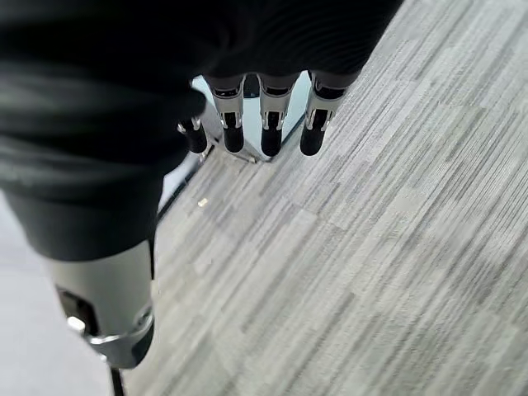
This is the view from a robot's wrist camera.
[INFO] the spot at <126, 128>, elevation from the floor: 0.639 m.
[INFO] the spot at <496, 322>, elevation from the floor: 0.000 m.
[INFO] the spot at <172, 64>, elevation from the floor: 0.638 m.
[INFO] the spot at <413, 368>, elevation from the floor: 0.000 m.
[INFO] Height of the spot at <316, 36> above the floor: 0.611 m.
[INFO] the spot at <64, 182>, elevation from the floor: 0.642 m.
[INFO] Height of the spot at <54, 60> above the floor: 0.653 m.
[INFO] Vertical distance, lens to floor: 0.649 m.
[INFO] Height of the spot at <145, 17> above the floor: 0.646 m.
